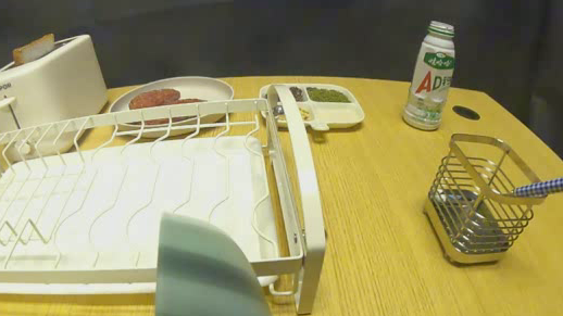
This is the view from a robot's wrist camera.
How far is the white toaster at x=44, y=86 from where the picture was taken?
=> Around 40.0cm
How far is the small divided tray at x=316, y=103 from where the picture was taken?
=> Around 57.2cm
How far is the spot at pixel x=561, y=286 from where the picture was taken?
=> Around 25.6cm
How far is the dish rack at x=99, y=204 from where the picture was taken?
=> Around 35.8cm
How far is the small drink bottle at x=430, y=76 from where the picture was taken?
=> Around 49.2cm
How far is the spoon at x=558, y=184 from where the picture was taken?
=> Around 21.0cm
